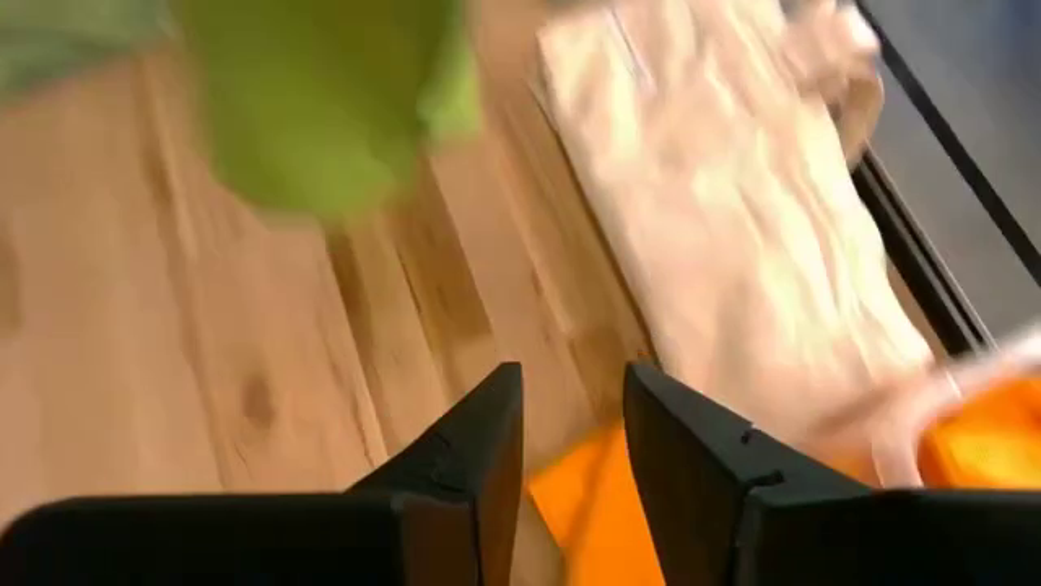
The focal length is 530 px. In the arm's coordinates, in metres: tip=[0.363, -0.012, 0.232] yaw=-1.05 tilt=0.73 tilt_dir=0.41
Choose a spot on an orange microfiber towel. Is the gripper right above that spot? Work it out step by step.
Orange microfiber towel: pixel (583, 489)
Spot straight below the gripper: (510, 460)
Gap right in the picture ≈ 0.045 m
Gap up in the picture ≈ -0.016 m
Picture right, in the arm's axes = (cos(yaw), sin(yaw)) = (cos(-1.05), sin(-1.05)) = (0.498, -0.867)
Picture up, in the arm's axes = (-sin(yaw), cos(yaw)) = (0.867, 0.498)
Move = gap right · picture right + gap up · picture up = 0.045 · (0.498, -0.867) + (-0.016) · (0.867, 0.498) = (0.009, -0.047) m
Goal = tip + move = (0.363, -0.012) + (0.009, -0.047) = (0.372, -0.059) m
Distance to move = √(0.009² + (-0.047)²) = 0.048 m
Lined up (within 0.02 m)? 0.048 ≥ 0.02, so no
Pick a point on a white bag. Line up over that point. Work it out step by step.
White bag: pixel (695, 83)
Spot straight below the gripper: (510, 460)
Gap right in the picture ≈ 0.130 m
Gap up in the picture ≈ 0.264 m
Picture right, in the arm's axes = (cos(yaw), sin(yaw)) = (cos(-1.05), sin(-1.05)) = (0.498, -0.867)
Picture up, in the arm's axes = (-sin(yaw), cos(yaw)) = (0.867, 0.498)
Move = gap right · picture right + gap up · picture up = 0.130 · (0.498, -0.867) + 0.264 · (0.867, 0.498) = (0.294, 0.019) m
Goal = tip + move = (0.363, -0.012) + (0.294, 0.019) = (0.657, 0.007) m
Distance to move = √(0.294² + 0.019²) = 0.295 m
Lined up already (within 0.02 m)? 0.295 ≥ 0.02, so no
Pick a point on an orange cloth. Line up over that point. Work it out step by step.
Orange cloth: pixel (981, 445)
Spot straight below the gripper: (510, 460)
Gap right in the picture ≈ 0.218 m
Gap up in the picture ≈ 0.002 m
Picture right, in the arm's axes = (cos(yaw), sin(yaw)) = (cos(-1.05), sin(-1.05)) = (0.498, -0.867)
Picture up, in the arm's axes = (-sin(yaw), cos(yaw)) = (0.867, 0.498)
Move = gap right · picture right + gap up · picture up = 0.218 · (0.498, -0.867) + 0.002 · (0.867, 0.498) = (0.110, -0.188) m
Goal = tip + move = (0.363, -0.012) + (0.110, -0.188) = (0.473, -0.200) m
Distance to move = √(0.110² + (-0.188)²) = 0.218 m
Lined up already (within 0.02 m)? 0.218 ≥ 0.02, so no
